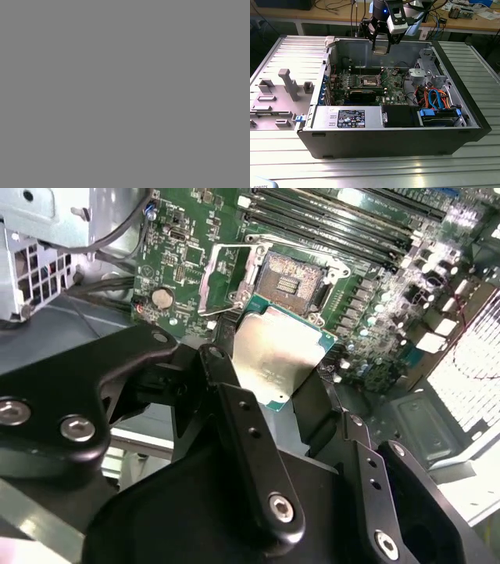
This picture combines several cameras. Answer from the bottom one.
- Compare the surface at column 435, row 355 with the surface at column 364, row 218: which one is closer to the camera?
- the surface at column 364, row 218
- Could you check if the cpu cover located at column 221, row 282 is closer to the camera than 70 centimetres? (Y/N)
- Y
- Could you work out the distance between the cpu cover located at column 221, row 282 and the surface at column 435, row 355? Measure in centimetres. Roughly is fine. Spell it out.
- twenty-three centimetres
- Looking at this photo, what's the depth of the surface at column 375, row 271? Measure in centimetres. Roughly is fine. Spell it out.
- twenty-nine centimetres
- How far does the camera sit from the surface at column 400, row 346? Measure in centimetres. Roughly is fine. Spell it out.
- thirty-four centimetres
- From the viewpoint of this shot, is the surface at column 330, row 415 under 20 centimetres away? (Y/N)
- Y
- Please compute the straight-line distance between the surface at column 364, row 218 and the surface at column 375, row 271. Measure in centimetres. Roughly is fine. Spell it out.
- five centimetres
